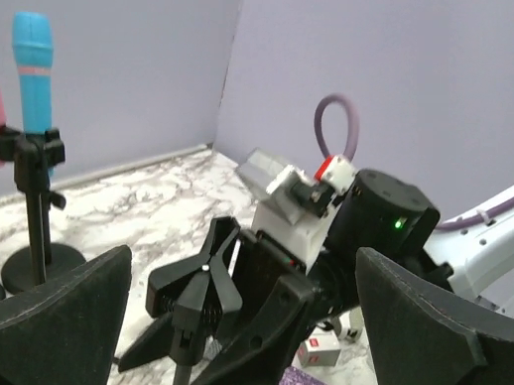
* **fingers to the small black tripod at pixel (34, 153) forward along the gripper's pointing direction:** 128 millimetres
* **the small black tripod at pixel (34, 153) offset left or right of the fingertips:** Left: 158 millimetres
